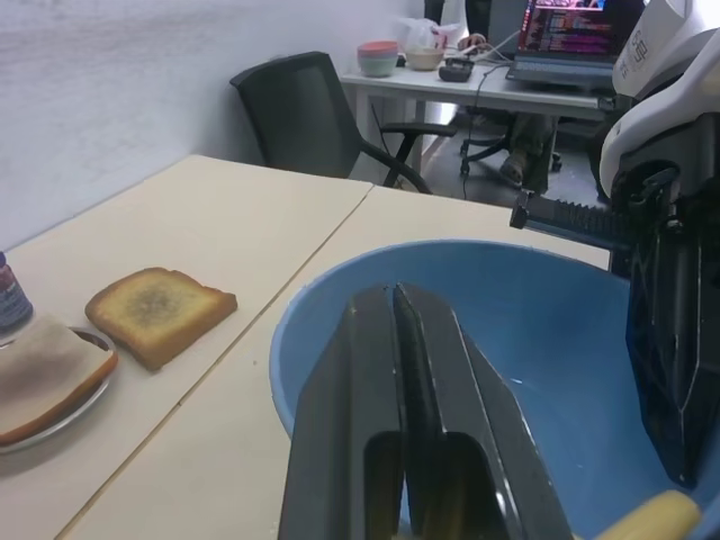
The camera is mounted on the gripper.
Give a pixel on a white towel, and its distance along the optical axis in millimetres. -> This image doesn't seem to have a white towel in it.
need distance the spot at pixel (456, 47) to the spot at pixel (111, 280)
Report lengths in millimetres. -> Roughly 1637 mm.
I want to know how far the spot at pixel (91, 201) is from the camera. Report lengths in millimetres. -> 709 mm.
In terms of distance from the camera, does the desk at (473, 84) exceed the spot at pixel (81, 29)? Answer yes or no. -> Yes.
